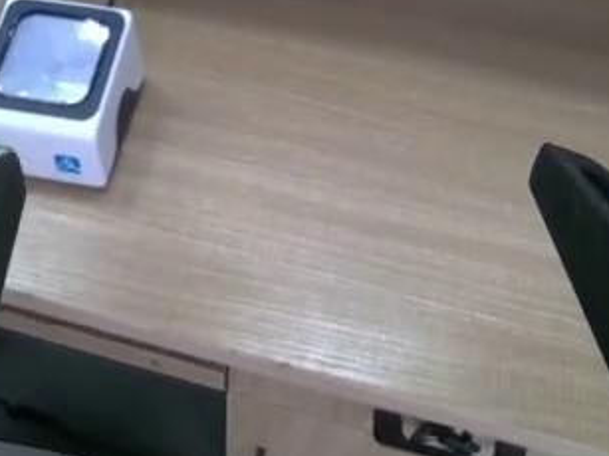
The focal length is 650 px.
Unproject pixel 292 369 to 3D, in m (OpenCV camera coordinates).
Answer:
(-0.009, 0.088, 0.410)

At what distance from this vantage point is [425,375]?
0.419 m

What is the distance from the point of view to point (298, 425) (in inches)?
24.47

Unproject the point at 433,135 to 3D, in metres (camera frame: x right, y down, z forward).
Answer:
(0.096, -0.071, 0.506)

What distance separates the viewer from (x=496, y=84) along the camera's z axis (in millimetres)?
542

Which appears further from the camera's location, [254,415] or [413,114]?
[254,415]

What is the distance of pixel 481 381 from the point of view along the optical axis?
0.423 meters

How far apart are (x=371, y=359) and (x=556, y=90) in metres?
0.285

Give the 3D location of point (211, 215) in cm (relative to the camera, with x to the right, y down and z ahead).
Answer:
(-6.5, -0.9, 44.6)

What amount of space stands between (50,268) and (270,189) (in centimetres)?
16.1

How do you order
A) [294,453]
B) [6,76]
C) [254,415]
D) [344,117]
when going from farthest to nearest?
[294,453]
[254,415]
[344,117]
[6,76]

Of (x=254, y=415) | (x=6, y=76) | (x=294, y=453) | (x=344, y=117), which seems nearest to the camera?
(x=6, y=76)

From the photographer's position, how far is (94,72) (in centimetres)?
41.5

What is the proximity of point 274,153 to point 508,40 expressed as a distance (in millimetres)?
238

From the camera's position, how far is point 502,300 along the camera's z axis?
0.449 metres

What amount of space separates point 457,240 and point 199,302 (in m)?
0.183

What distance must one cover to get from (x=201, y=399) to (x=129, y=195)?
0.711 meters

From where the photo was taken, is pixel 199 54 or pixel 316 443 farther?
pixel 316 443

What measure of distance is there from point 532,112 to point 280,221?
0.229 meters

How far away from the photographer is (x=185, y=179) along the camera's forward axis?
45.6cm

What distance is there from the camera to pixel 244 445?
2.455ft

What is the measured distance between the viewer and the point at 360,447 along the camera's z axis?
664 mm

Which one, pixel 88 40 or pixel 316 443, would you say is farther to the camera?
pixel 316 443
